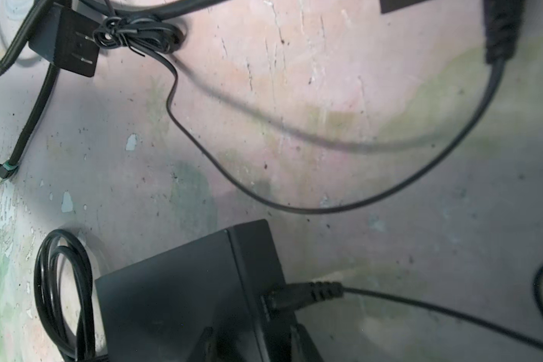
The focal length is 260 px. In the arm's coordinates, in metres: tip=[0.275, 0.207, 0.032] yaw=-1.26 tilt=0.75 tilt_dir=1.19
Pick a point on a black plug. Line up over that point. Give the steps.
Black plug: at (297, 295)
Where the gripper would land: (247, 340)
Error right in the image ≈ 0.017 m
Error up in the image ≈ 0.018 m
Image right, in the arm's axes = (cos(yaw), sin(yaw)) = (cos(-1.26), sin(-1.26)) = (0.306, -0.952)
Image up, in the arm's axes = (-sin(yaw), cos(yaw)) = (0.952, 0.306)
Move = error right × image right + error up × image up = 0.017 × (0.306, -0.952) + 0.018 × (0.952, 0.306) = (0.022, -0.011) m
Target = tip + move = (0.275, 0.207) + (0.022, -0.011) = (0.297, 0.196) m
Distance to move = √(0.022² + (-0.011)²) = 0.025 m
Lined up to begin with (within 0.02 m)? 0.025 ≥ 0.02, so no
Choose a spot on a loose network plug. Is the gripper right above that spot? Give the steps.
Loose network plug: at (2, 174)
Where the gripper would land: (247, 340)
Error right in the image ≈ -0.314 m
Error up in the image ≈ 0.065 m
Image right, in the arm's axes = (cos(yaw), sin(yaw)) = (cos(-1.26), sin(-1.26)) = (0.306, -0.952)
Image up, in the arm's axes = (-sin(yaw), cos(yaw)) = (0.952, 0.306)
Move = error right × image right + error up × image up = -0.314 × (0.306, -0.952) + 0.065 × (0.952, 0.306) = (-0.034, 0.319) m
Target = tip + move = (0.275, 0.207) + (-0.034, 0.319) = (0.241, 0.526) m
Distance to move = √((-0.034)² + 0.319²) = 0.321 m
Lined up (within 0.02 m)? 0.321 ≥ 0.02, so no
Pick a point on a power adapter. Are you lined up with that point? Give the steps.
Power adapter: at (66, 42)
Where the gripper would land: (247, 340)
Error right in the image ≈ -0.140 m
Error up in the image ≈ 0.140 m
Image right, in the arm's axes = (cos(yaw), sin(yaw)) = (cos(-1.26), sin(-1.26)) = (0.306, -0.952)
Image up, in the arm's axes = (-sin(yaw), cos(yaw)) = (0.952, 0.306)
Move = error right × image right + error up × image up = -0.140 × (0.306, -0.952) + 0.140 × (0.952, 0.306) = (0.090, 0.176) m
Target = tip + move = (0.275, 0.207) + (0.090, 0.176) = (0.365, 0.383) m
Distance to move = √(0.090² + 0.176²) = 0.198 m
Lined up (within 0.02 m)? 0.198 ≥ 0.02, so no
